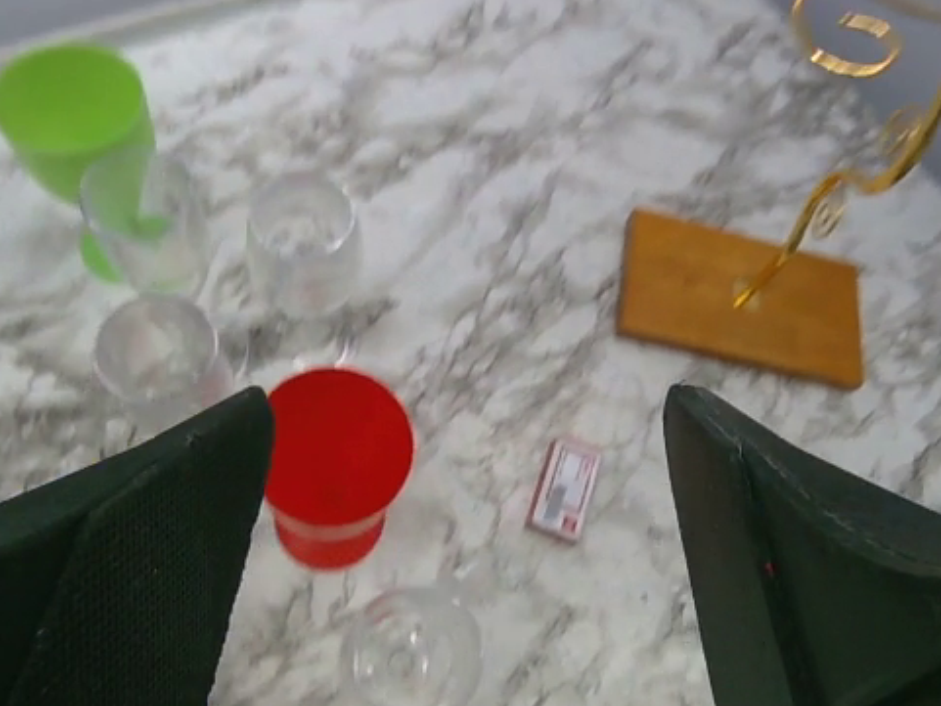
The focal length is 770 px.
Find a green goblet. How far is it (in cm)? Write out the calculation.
Position in the image: (65, 102)
Edges: (16, 154), (133, 65)
Size in the image = sqrt((133 - 16)^2 + (154 - 65)^2) = 147 px
Actual size ≈ 8.5 cm
Distance from the camera = focal length * actual size / size in the image = 770 * 8.5 / 147 = 44.5 cm
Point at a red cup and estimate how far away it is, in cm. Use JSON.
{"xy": [339, 468], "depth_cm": 37.9}
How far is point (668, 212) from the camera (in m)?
0.697
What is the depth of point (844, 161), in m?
0.768
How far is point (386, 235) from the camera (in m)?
0.631
